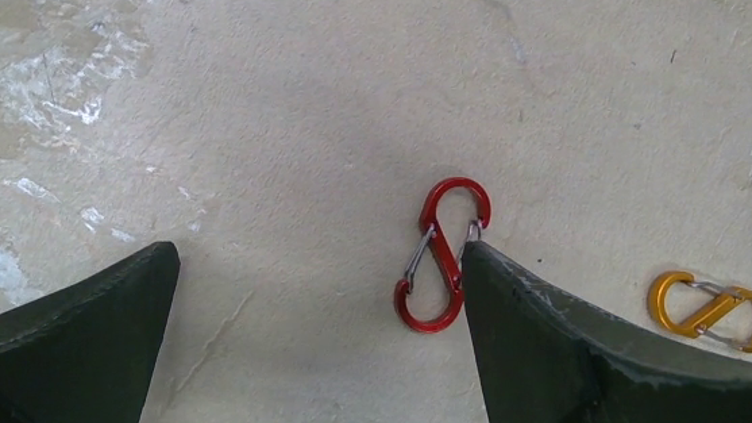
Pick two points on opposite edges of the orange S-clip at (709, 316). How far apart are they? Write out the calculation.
Actual size ≈ 1.9 cm
Edges: (705, 335), (718, 285)
Size in pixels = √((718 - 705)² + (335 - 285)²) = 52 px
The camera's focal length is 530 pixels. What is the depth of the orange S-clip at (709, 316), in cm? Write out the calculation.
Distance from the camera = focal length × actual size / size in pixels = 530 × 1.9 / 52 = 19.4 cm
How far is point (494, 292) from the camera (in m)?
0.115
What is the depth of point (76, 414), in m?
0.091
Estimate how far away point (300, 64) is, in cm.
16.8
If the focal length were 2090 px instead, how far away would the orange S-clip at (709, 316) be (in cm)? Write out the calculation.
Distance from the camera = focal length × actual size / size in pixels = 2090 × 1.9 / 52 = 76.4 cm
